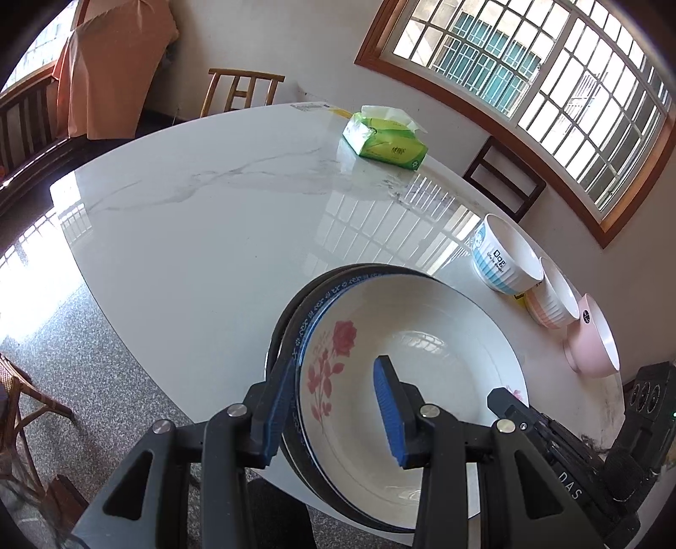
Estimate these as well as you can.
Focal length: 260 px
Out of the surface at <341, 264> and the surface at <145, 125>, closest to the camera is the surface at <341, 264>.
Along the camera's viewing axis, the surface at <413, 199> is 37 centimetres out.
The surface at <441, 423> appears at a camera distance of 7 centimetres.
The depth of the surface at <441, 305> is 18 centimetres.
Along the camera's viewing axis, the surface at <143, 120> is 140 centimetres out.
